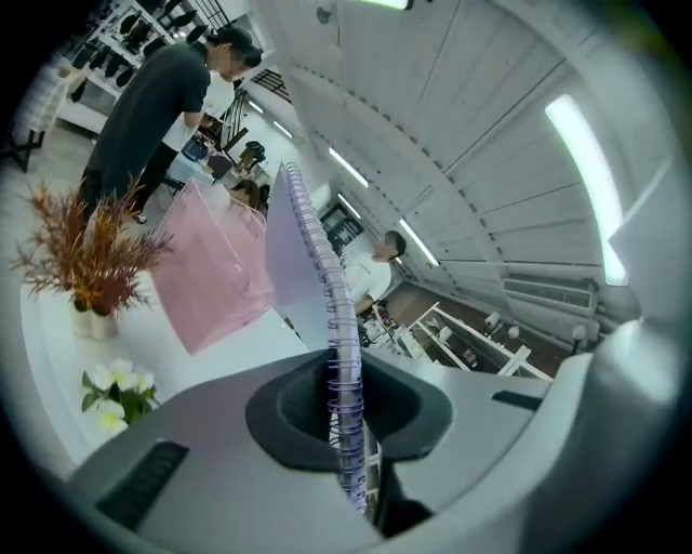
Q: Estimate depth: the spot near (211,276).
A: Roughly 0.27 m.
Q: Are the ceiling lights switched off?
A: No, they're on.
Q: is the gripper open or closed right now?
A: It's closed on the spiral-bound item.
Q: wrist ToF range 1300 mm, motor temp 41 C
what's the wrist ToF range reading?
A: The wrist ToF reads 1300 mm.
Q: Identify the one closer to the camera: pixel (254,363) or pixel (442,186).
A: Pixel (254,363) is nearer the lens.
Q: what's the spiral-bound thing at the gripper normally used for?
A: It's a notebook, normally used for writing notes.
